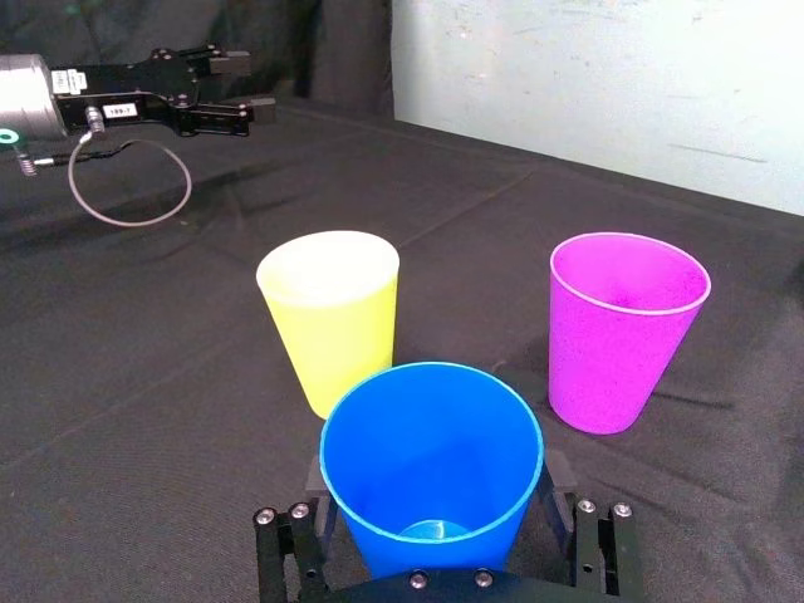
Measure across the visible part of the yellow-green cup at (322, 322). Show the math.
True size ≈ 5.4 cm
Opposite edges: (283, 340), (396, 291)
Size in the image = √((396 - 283)² + (340 - 291)²) = 123 px
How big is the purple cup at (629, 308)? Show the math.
True size ≈ 9.2 cm
Opposite edges: (628, 426), (631, 234)
Size in the image = √((631 - 628)² + (426 - 234)²) = 192 px
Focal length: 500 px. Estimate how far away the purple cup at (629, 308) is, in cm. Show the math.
Depth = focal length × true size / size in the image = 500 × 9.2 / 192 = 24.0 cm
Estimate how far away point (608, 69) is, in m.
0.71
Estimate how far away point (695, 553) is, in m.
0.19
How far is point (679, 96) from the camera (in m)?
0.66
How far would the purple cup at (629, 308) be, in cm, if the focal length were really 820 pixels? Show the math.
Depth = focal length × true size / size in the image = 820 × 9.2 / 192 = 39.3 cm
